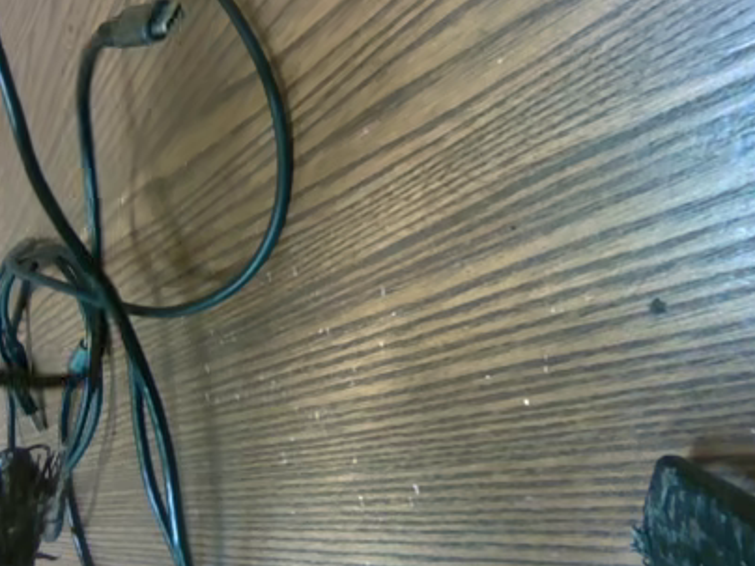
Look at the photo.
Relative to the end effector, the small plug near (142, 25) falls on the left.
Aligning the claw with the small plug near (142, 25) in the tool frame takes 8.0 cm left and 5.8 cm up.
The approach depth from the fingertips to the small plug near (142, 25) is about 16.7 cm.
